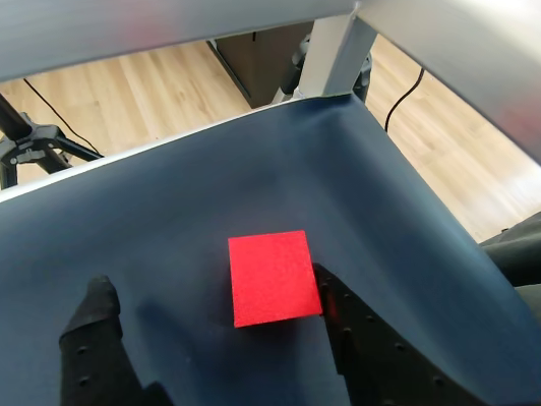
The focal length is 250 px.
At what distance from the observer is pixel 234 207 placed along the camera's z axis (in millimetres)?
159

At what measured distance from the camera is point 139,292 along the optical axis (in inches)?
5.21

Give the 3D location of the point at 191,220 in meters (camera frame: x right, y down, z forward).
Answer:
(-0.048, 0.011, 0.152)

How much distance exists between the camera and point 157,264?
0.457 ft

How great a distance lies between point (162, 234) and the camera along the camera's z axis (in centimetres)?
14.6

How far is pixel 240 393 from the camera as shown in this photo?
121mm

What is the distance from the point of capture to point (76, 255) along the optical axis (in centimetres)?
13.6

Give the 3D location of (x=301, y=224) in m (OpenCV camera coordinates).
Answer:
(0.020, 0.014, 0.161)

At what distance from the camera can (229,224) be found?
154 mm

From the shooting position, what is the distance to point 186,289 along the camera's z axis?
0.14 m

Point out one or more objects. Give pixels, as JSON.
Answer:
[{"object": "cube", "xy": [268, 279]}, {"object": "dark blue cloth", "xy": [148, 213]}]
